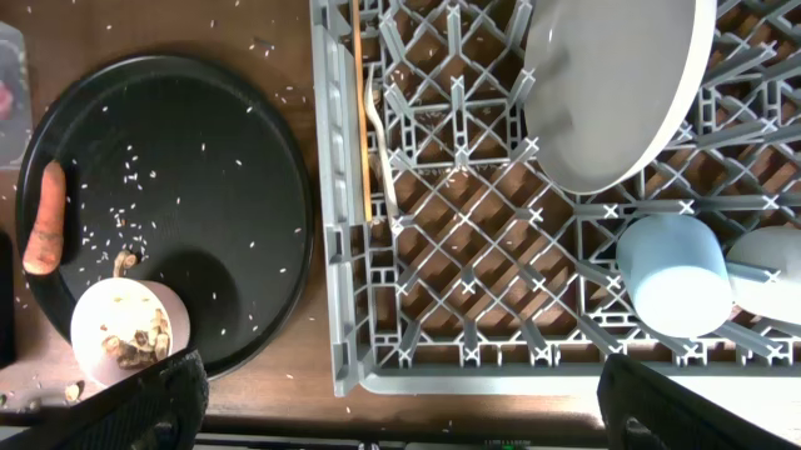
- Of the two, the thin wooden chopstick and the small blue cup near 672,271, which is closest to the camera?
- The small blue cup
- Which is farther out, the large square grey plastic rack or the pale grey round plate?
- The large square grey plastic rack
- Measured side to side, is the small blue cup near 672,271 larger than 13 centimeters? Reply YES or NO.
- NO
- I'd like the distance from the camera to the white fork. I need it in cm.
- 39.6 centimeters
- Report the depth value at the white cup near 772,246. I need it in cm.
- 31.6 centimeters
